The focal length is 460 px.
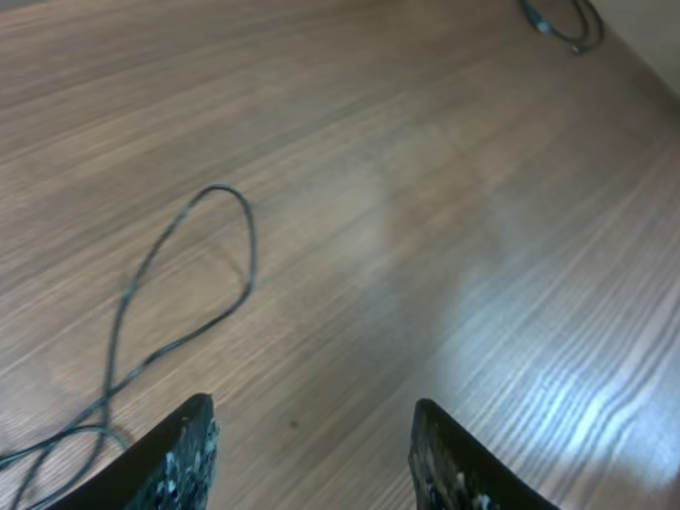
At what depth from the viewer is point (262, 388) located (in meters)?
0.341

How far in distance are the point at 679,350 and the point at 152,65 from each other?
24.73 inches

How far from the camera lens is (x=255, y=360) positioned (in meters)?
0.347

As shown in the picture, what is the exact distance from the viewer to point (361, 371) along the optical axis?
37.5 centimetres

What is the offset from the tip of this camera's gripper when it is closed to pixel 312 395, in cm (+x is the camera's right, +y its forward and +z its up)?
(-1.6, 25.7, -7.4)

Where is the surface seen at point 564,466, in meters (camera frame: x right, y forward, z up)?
(0.197, 0.410, -0.187)

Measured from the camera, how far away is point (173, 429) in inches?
2.89

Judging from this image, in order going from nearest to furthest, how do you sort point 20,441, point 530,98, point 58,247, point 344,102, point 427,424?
point 427,424 → point 20,441 → point 58,247 → point 344,102 → point 530,98

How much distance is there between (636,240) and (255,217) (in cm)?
47.0

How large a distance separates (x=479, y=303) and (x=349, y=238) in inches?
5.57

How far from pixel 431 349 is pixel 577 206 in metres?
0.289

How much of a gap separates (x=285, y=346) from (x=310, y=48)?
329mm

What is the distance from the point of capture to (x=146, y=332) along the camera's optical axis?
1.069 feet

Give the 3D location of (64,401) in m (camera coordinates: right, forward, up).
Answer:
(-0.181, 0.290, -0.096)

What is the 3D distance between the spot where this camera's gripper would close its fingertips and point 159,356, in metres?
0.262

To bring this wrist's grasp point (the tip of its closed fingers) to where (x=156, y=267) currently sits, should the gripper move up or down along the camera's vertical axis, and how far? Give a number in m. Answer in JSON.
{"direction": "up", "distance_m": 0.025}

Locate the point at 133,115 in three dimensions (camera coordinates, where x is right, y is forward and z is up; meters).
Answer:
(-0.180, 0.391, 0.121)

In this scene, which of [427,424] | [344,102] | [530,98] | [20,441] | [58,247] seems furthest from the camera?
[530,98]

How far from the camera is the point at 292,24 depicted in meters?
0.505

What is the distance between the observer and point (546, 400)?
430 mm

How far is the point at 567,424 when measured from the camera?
0.428 meters

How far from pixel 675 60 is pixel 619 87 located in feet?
0.417

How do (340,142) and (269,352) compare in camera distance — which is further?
(340,142)

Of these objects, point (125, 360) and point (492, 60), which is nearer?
point (125, 360)

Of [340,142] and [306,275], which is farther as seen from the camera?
[340,142]

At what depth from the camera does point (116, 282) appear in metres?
0.331

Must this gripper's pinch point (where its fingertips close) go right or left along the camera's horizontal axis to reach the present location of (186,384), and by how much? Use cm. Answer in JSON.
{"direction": "left", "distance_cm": 10.4}
